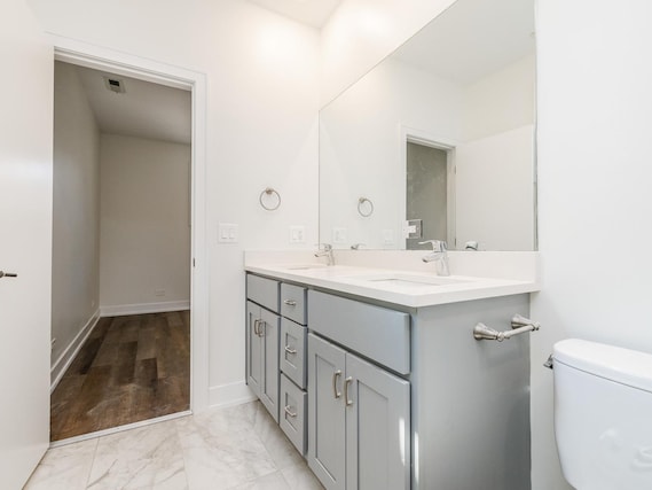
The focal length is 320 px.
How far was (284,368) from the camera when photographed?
1.43m

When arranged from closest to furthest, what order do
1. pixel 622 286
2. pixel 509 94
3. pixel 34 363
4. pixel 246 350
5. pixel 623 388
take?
pixel 623 388 < pixel 622 286 < pixel 509 94 < pixel 34 363 < pixel 246 350

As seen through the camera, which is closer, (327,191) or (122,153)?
(327,191)

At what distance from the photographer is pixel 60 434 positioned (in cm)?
163

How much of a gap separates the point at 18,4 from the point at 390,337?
174 cm

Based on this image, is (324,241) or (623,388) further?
(324,241)

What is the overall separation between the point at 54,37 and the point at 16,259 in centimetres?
109

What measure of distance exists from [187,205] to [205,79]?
312 centimetres

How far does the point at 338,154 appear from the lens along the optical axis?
2.08m

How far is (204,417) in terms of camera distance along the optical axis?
1784mm

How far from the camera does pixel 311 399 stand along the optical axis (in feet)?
3.98

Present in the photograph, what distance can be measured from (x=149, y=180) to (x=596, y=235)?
4.88 metres

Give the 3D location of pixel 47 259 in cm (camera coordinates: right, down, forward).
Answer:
(-124, 7, 149)

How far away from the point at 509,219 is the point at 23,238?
1.81 m

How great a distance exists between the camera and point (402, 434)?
0.78 metres

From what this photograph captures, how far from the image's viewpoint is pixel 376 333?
868 mm

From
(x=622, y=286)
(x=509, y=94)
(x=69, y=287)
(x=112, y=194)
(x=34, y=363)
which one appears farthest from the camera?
(x=112, y=194)

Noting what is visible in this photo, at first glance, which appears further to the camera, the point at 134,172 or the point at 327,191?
the point at 134,172

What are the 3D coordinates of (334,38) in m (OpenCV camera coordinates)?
(0.06, -1.35, 2.10)

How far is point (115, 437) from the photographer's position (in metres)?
1.61

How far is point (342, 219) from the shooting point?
204 centimetres

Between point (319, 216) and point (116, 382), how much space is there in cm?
177

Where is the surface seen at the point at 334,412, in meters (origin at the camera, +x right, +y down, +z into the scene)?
(0.03, 0.56, 1.06)
